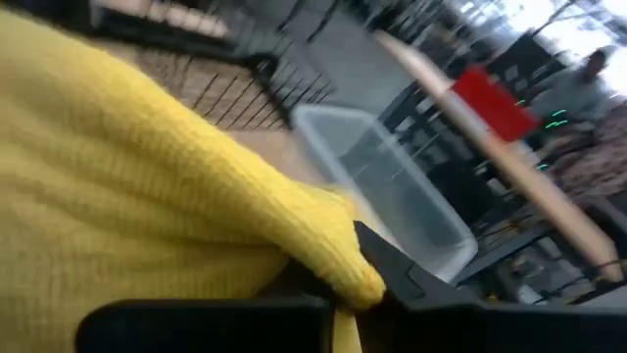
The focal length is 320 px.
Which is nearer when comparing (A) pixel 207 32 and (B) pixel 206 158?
(B) pixel 206 158

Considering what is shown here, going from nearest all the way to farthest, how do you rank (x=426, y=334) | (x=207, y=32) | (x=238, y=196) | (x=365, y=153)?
(x=426, y=334) → (x=238, y=196) → (x=365, y=153) → (x=207, y=32)

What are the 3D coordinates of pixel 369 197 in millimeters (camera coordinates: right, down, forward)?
(89, 32, 523)

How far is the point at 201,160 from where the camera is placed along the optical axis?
7.3cm

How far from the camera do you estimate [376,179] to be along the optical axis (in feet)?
1.665

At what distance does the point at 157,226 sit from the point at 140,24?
0.573 metres

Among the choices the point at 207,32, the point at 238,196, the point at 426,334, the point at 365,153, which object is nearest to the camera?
the point at 426,334

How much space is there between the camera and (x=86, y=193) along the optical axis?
80mm

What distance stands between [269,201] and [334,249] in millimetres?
18

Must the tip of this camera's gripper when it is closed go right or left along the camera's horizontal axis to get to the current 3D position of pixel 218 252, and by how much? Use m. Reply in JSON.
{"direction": "left", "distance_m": 0.035}

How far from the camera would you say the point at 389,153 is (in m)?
0.481

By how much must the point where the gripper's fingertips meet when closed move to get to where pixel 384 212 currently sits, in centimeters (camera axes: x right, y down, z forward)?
(9.9, 3.7, 39.9)

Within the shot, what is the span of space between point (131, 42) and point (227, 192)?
55.3 cm

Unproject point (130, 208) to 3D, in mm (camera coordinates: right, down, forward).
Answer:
(-47, 8, 80)

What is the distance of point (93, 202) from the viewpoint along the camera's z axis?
0.080 m

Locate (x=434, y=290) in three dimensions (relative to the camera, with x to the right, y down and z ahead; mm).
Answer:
(23, 22, 61)

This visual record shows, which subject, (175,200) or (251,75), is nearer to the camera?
(175,200)

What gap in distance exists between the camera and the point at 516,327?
0.115ft

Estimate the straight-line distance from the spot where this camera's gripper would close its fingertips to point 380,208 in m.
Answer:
0.414

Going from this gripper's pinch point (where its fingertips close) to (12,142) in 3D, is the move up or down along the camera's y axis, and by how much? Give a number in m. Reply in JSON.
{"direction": "up", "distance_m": 0.028}

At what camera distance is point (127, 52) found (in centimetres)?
47.9

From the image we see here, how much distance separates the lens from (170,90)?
0.485m

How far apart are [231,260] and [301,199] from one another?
0.025 m

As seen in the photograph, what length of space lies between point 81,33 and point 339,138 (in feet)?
1.317

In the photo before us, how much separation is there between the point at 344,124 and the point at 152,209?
1.384 ft

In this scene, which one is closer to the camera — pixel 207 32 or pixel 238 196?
pixel 238 196

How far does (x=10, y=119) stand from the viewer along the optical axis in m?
0.081
